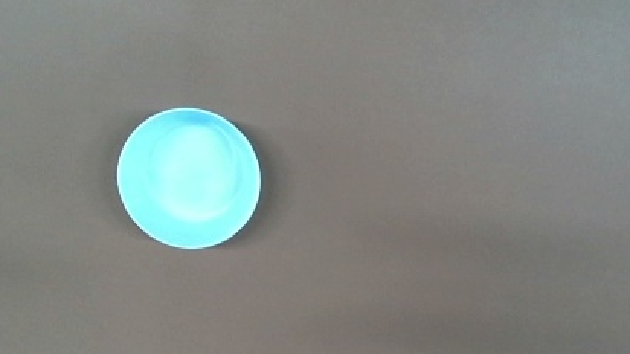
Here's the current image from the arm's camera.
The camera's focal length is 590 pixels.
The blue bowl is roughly 121 millimeters across.
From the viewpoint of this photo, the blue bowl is 537 millimeters away.
